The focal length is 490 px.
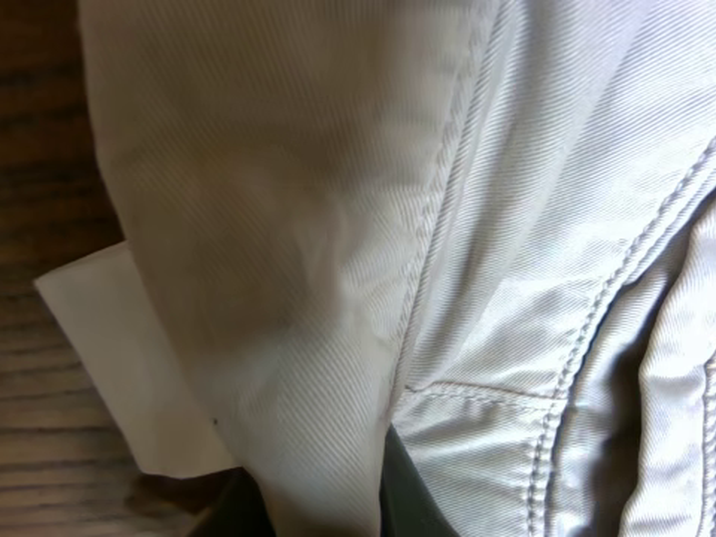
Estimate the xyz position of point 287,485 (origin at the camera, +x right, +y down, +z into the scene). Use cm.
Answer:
(-0.9, 2.9, 6.3)

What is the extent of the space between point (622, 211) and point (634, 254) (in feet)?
0.037

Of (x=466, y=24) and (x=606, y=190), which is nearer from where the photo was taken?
(x=466, y=24)

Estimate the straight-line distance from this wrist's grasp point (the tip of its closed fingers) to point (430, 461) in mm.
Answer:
32

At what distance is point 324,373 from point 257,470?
0.058ft

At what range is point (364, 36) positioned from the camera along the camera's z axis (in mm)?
71

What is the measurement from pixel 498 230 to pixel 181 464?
0.081m

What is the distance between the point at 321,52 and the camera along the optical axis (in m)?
0.072

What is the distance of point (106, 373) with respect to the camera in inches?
3.52

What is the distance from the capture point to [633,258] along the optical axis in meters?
0.103

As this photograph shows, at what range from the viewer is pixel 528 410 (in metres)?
0.114

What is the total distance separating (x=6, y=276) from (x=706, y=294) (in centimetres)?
13.9

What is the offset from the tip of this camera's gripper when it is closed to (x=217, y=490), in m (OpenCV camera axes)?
(-0.025, 0.017, 0.014)

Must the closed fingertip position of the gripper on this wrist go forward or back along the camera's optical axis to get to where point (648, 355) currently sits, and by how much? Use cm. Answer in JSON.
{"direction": "forward", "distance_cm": 1.9}

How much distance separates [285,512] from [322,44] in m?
0.065

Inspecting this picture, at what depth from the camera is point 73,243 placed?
7.8 cm

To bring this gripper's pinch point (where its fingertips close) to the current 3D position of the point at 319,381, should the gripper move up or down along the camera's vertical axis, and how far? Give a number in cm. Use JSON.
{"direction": "up", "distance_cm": 1.7}

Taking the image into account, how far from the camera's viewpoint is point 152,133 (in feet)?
0.239

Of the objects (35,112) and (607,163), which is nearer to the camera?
(35,112)

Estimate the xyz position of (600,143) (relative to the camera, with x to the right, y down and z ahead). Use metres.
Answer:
(0.044, -0.022, 0.090)

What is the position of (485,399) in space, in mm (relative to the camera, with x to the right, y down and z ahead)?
(28, 29, 109)

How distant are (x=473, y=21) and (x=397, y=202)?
1.15 inches

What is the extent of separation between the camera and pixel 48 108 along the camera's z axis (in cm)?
6.9

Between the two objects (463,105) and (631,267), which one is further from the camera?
(631,267)

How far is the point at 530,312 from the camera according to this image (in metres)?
0.103
